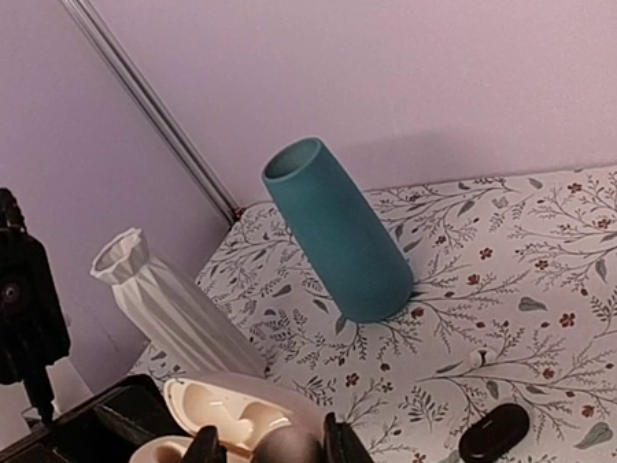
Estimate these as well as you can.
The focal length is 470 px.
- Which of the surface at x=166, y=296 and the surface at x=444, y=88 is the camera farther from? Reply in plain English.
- The surface at x=444, y=88 sits farther back.
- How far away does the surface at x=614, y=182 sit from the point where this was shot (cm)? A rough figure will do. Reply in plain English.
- I'd estimate 49 cm.
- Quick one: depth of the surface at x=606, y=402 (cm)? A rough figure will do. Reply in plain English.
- It's about 33 cm away.
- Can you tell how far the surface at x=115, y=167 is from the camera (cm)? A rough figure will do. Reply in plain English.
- I'd estimate 77 cm.
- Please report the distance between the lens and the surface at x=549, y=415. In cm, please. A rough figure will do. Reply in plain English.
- Somewhere near 35 cm.
